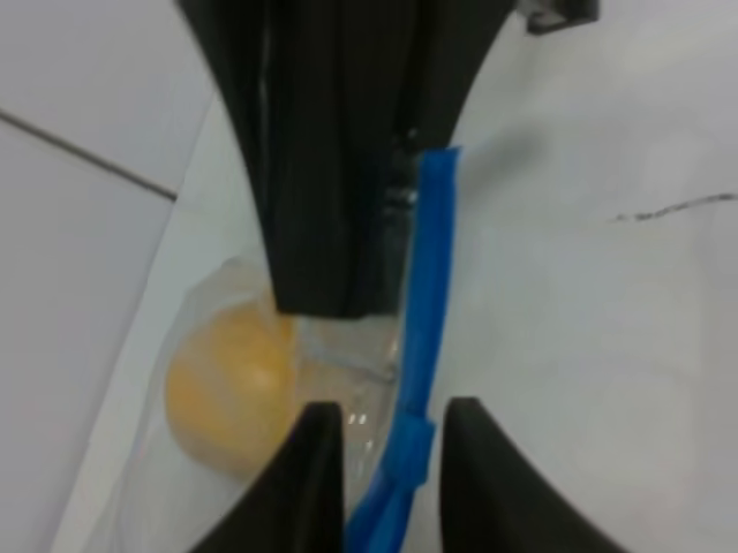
- Am I right that the surface at x=5, y=50 is closer to the camera than the surface at x=675, y=45, or not?
- No.
- Please tell me the depth of the surface at x=40, y=20 as seen from the camera.
- About 55.2 cm from the camera.
- If I drew a straight line from the surface at x=609, y=530 to the surface at x=675, y=45, how long would it be?
- My estimate is 20.0 cm.
- What's the camera's distance to the surface at x=609, y=530?
- About 8.1 cm from the camera.
- Depth of the surface at x=653, y=399 from the viewer?
- Estimated at 18.5 cm.
- From where this photo was taken, how far away is the surface at x=717, y=451?
- Somewhere near 16.6 cm.
- Estimate the distance from the camera to the surface at x=414, y=119.
- About 12.6 cm from the camera.
